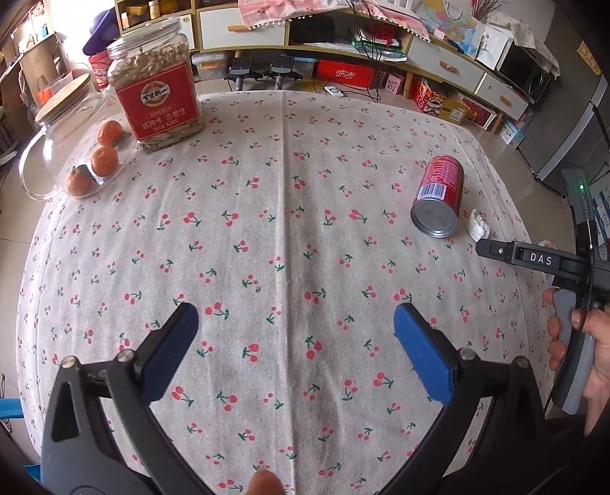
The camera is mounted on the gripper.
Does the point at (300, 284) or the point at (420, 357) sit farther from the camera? Probably the point at (300, 284).
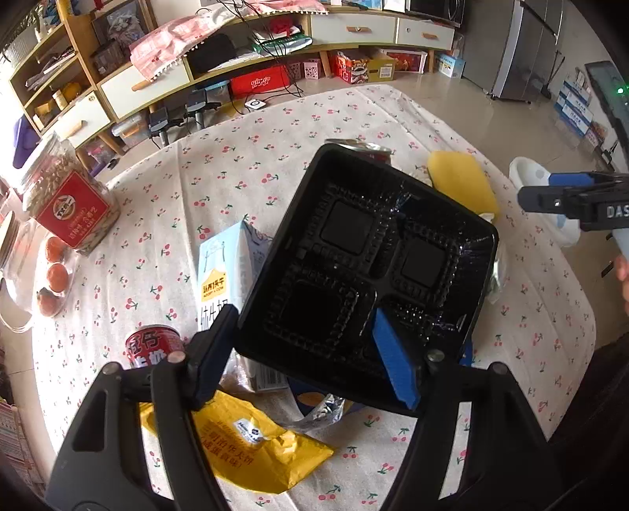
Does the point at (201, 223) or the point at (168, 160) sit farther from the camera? Probably the point at (168, 160).
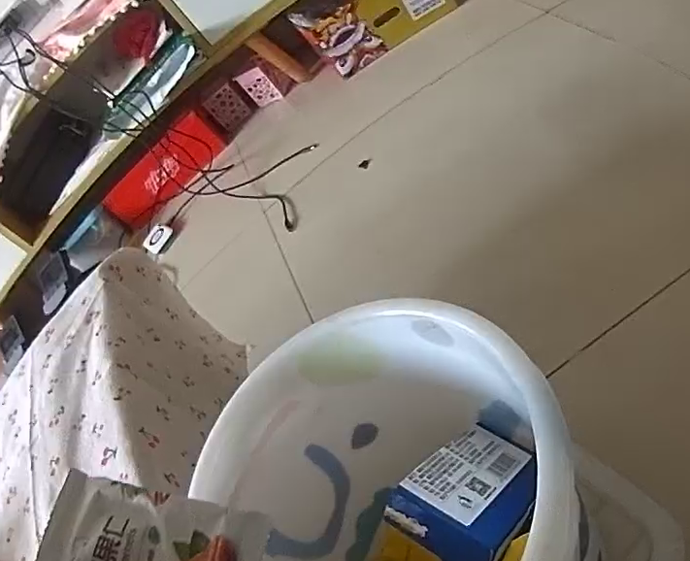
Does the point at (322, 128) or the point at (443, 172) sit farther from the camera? Probably the point at (322, 128).
